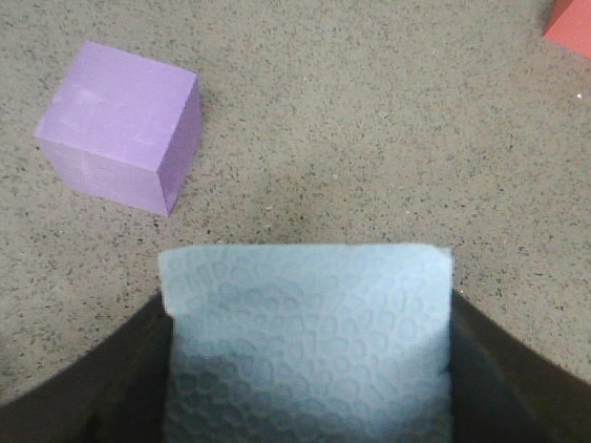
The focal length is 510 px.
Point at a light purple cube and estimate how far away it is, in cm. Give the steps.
Position in the image: (119, 131)
Edges: (51, 106), (196, 149)
Apparent span = √((196 − 51)² + (149 − 106)²) = 151 px
Actual span ≈ 7.9 cm
Depth = focal length × actual span ÷ apparent span = 510 × 7.9 ÷ 151 = 26.7 cm
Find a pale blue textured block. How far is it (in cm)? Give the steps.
Position in the image: (310, 350)
Edges: (171, 361), (447, 361)
Apparent span = 447 − 171 = 276 px
Actual span ≈ 5.3 cm
Depth = focal length × actual span ÷ apparent span = 510 × 5.3 ÷ 276 = 9.8 cm
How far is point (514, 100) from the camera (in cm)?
36.7
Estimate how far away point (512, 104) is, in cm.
36.6
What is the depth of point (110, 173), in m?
0.257
